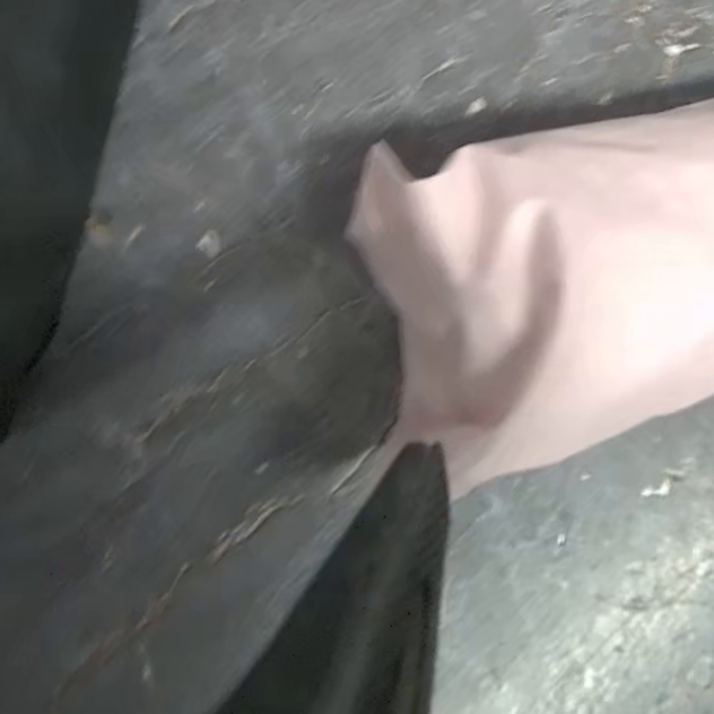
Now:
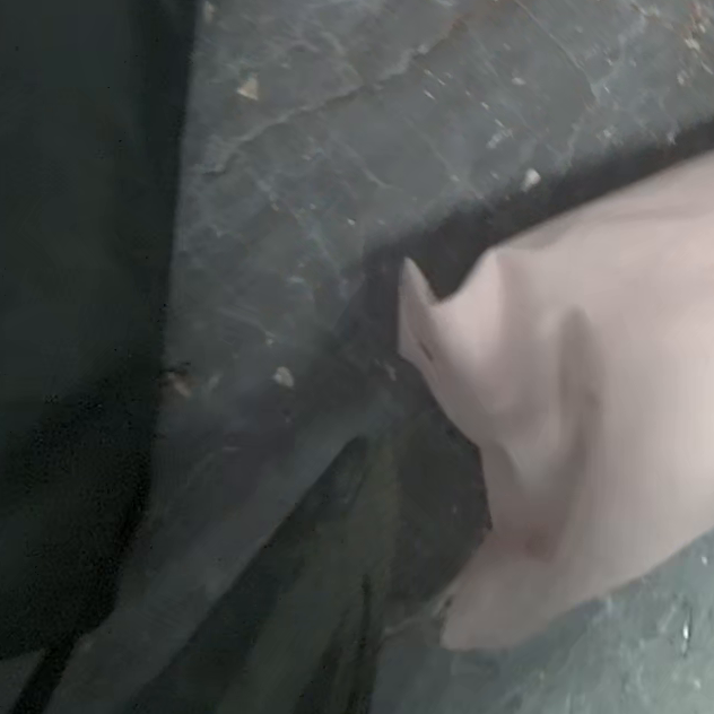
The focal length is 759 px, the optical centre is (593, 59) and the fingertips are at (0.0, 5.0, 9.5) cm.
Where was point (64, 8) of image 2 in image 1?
out of view
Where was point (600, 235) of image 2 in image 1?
[565, 152]
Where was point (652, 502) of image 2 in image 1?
[589, 390]
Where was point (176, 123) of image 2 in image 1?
out of view
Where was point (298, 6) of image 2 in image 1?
out of view
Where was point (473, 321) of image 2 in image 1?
[447, 202]
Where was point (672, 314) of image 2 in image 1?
[627, 230]
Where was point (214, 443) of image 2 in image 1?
[126, 295]
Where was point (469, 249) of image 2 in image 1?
[427, 148]
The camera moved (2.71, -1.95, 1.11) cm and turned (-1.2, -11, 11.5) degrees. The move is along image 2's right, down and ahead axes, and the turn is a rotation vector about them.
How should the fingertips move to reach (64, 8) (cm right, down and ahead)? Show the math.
Match in image 1: out of view, so can't triangulate
Estimated depth ≈ 16.0 cm
Right of the camera = (x − centre x) × depth ÷ focal length = (64 − 593) × 16.0 ÷ 759 = -11.2 cm
Down from the camera = (y − centre y) × depth ÷ focal length = (8 − 59) × 16.0 ÷ 759 = -1.1 cm
Offset = (right, down, depth) − fingertips = (-11.2, -1.1, 16.0) − (0.0, 5.0, 9.5) = (-11.2, -6.1, 6.5) cm
Between the fingers? no
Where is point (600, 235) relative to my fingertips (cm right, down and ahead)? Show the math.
Match in image 1: (565, 152)
Lens distortion: small
With the camera's turn undone = (565, 152) rotated by (1.2, 11, -11.5) degrees = (728, 126)
Disparity in x = 728 − 600 = 128 px
Pixels from centre = 728 − 593 = 135 px
Depth = (focal length × move right − pixels from centre × move ahead) ÷ disparity = (759 × 2.71 − 135 × 1.11) ÷ 128 = (2056.89 − 149.85) ÷ 128 = 1907.04 ÷ 128 = 14.9 cm
Right of the camera ≈ 0.1 cm
Down from the camera ≈ 3.2 cm
Offset = (right, down, depth) − fingertips = (0.1, 3.2, 14.9) − (0.0, 5.0, 9.5) = (0.1, -1.8, 5.4) cm
Between the fingers? no
